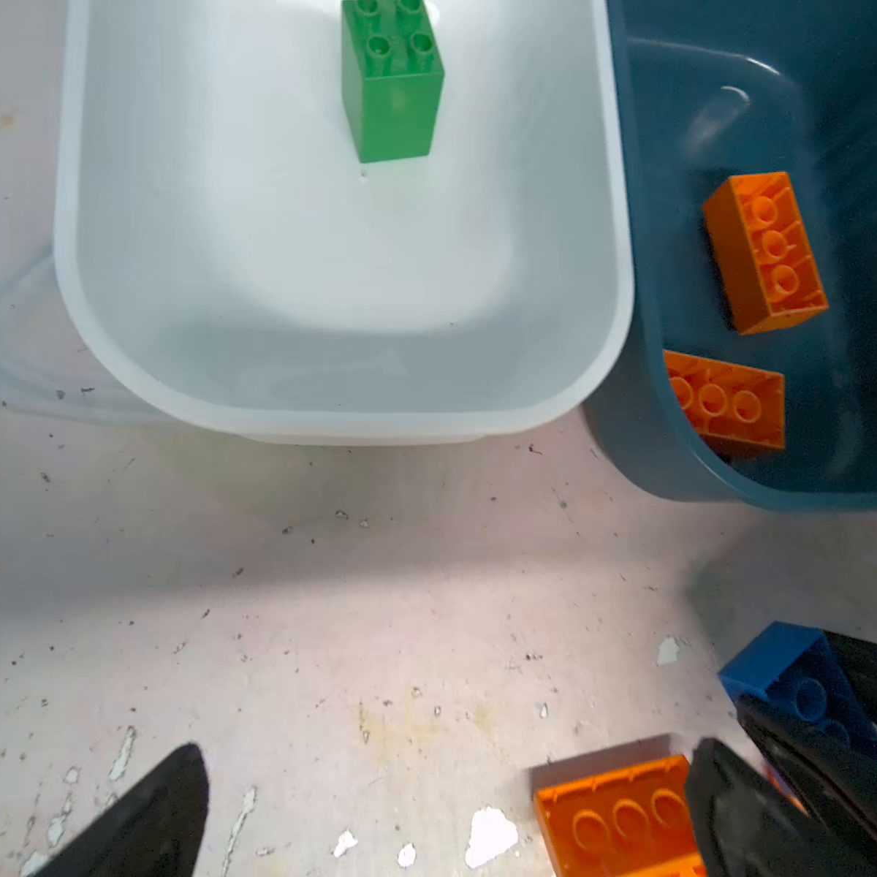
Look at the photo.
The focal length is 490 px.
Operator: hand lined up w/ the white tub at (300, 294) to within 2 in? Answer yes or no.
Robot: No.
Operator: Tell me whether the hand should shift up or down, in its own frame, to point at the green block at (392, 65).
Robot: up
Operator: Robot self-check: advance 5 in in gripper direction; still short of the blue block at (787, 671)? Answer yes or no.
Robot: No.
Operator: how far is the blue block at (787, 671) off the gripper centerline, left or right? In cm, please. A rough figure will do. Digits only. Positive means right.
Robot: 11
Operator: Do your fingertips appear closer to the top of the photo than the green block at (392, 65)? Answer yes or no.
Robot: No.
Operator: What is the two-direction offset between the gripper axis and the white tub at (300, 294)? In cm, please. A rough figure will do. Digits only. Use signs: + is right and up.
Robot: (-6, 6)
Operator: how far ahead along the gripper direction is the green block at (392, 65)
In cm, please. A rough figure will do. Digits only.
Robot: 16
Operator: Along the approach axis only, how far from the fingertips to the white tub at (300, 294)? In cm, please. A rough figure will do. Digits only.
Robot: 15
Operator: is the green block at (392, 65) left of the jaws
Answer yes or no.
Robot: Yes.
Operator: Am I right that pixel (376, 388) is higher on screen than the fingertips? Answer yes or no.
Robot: Yes.
